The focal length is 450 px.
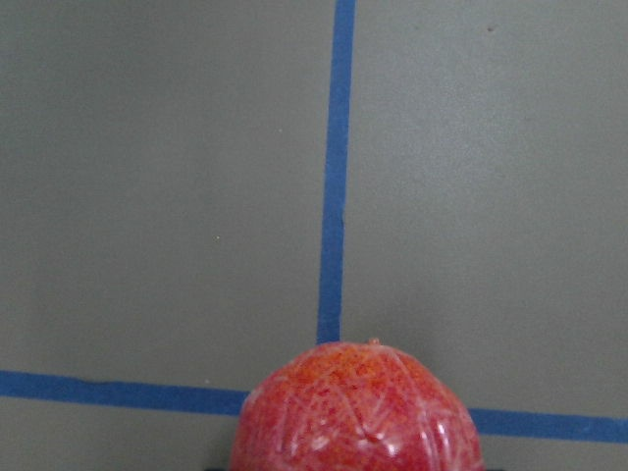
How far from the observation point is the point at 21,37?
220 millimetres

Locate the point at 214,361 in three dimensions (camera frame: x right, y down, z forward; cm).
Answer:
(-4.2, 5.4, 19.0)

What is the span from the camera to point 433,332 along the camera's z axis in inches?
7.74

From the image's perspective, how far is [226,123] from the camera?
0.702 feet

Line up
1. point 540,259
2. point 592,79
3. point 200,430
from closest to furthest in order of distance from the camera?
1. point 200,430
2. point 540,259
3. point 592,79

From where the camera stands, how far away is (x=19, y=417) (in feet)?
0.602

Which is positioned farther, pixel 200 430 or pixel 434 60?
pixel 434 60

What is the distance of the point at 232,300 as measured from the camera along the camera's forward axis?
0.643 ft

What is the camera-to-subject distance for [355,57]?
224 mm

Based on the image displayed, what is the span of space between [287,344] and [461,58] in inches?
6.41

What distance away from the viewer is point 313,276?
200 mm

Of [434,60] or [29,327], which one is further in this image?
[434,60]

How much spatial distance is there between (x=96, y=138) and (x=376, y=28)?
146 millimetres

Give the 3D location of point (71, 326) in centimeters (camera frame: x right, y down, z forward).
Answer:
(-10.3, 3.9, 19.2)

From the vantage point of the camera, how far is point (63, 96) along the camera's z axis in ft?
0.703

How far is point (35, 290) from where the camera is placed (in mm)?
195

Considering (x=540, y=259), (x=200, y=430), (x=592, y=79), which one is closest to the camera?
(x=200, y=430)

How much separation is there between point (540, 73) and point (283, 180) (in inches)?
5.48

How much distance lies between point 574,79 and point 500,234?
0.297ft

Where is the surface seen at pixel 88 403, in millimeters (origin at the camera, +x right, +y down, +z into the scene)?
(-93, 70, 186)

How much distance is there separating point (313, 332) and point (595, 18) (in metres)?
0.215

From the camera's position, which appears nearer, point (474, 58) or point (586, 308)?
point (586, 308)

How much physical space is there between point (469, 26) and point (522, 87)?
42 millimetres
